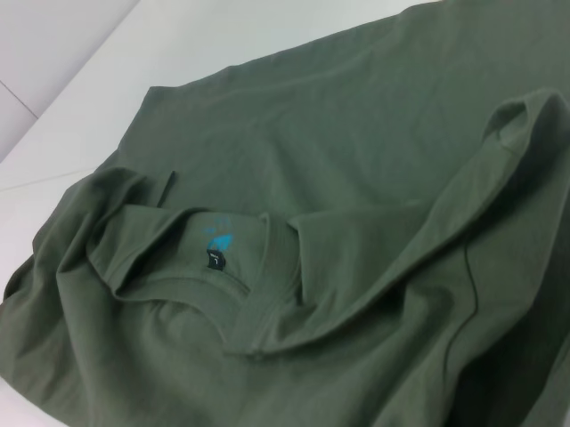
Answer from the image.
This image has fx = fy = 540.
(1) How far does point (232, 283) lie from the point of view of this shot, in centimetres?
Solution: ~36.3 cm
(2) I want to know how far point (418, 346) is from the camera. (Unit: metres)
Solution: ~0.255 m
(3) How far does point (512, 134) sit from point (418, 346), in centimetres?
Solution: ~14.6 cm
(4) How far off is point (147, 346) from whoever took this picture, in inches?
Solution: ~14.3 in
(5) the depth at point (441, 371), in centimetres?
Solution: ~23.8 cm
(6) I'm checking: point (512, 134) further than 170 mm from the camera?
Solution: Yes
